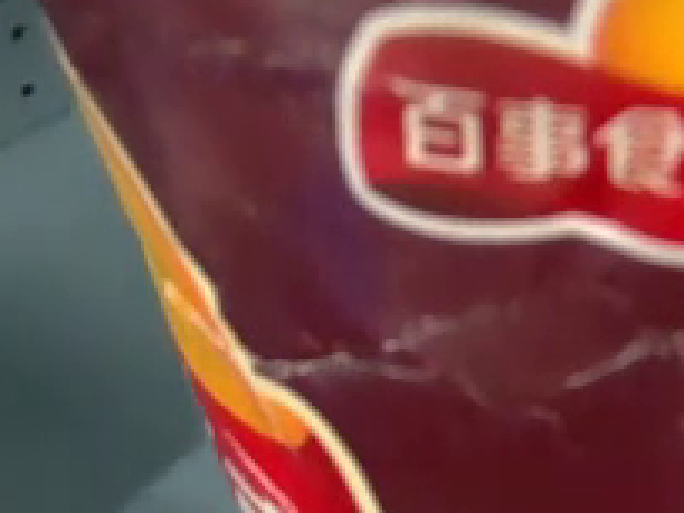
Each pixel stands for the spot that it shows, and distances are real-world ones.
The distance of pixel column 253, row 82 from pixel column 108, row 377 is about 31 cm.
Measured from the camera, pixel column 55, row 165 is 41 cm away.
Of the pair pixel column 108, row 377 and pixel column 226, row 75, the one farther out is pixel column 108, row 377.
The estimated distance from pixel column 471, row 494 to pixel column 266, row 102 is 2 cm.
